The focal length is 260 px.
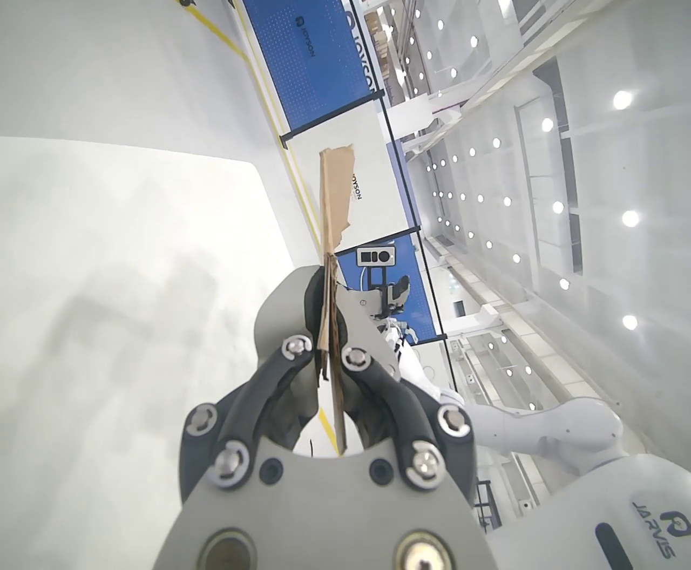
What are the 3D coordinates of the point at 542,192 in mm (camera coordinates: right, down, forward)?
(3689, -1682, 4306)

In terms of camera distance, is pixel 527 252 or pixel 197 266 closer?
pixel 197 266

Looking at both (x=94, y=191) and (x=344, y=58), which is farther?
(x=344, y=58)

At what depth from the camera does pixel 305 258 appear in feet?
8.577

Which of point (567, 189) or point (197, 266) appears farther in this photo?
point (567, 189)

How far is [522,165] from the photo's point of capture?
455.8cm

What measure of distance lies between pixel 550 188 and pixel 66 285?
18.951 ft

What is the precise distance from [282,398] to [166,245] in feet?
1.025

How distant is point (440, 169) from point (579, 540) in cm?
773.4

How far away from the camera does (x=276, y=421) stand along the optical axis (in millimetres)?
80

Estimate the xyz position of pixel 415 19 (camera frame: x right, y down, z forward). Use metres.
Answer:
(1.665, -5.277, 4.676)

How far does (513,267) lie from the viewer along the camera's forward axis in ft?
17.952

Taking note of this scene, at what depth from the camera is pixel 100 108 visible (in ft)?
2.926

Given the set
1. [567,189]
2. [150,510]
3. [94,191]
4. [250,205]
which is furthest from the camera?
[567,189]

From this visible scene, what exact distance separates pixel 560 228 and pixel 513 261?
1356 mm

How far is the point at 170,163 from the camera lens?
0.352 m

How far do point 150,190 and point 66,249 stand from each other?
0.436 ft

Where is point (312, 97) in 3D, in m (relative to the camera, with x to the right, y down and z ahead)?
(-0.189, -2.019, 2.647)

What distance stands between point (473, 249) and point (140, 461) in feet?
24.717

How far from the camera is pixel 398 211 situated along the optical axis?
2931 millimetres

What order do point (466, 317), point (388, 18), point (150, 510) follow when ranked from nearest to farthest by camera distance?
point (150, 510) → point (388, 18) → point (466, 317)

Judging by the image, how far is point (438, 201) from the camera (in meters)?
7.068

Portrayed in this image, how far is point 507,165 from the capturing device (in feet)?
16.076
